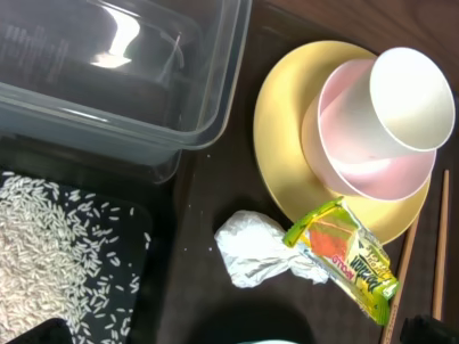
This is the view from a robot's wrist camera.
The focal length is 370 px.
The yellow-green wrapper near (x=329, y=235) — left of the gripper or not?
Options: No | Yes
No
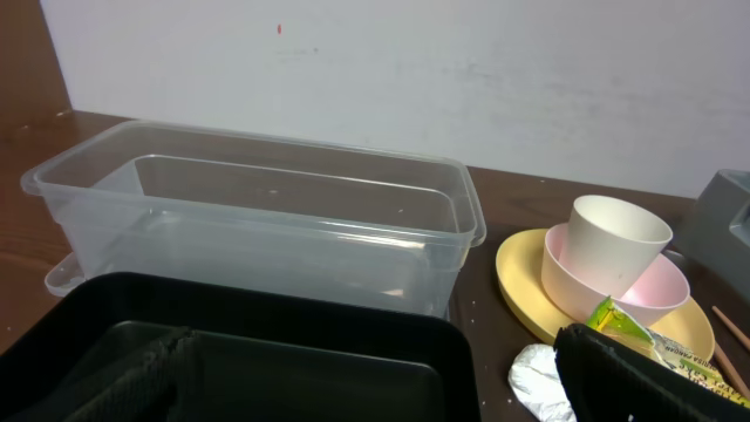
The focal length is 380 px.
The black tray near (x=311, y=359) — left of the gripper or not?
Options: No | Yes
Yes
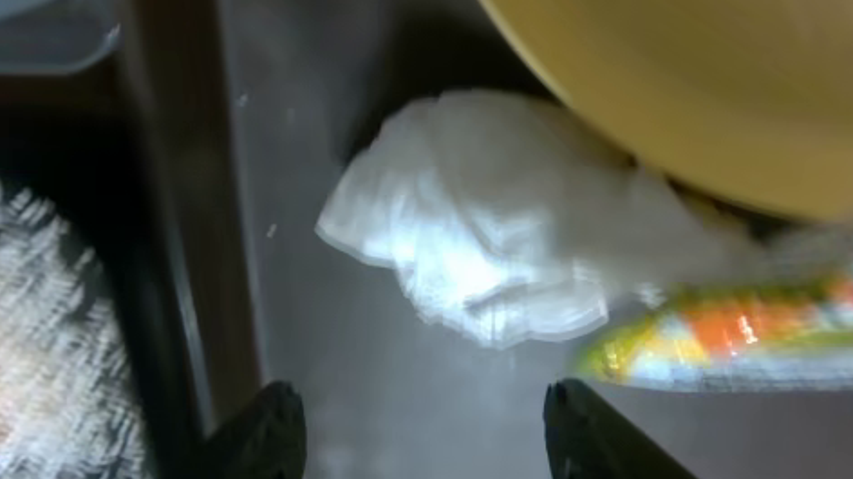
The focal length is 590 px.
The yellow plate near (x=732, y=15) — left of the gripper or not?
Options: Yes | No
No
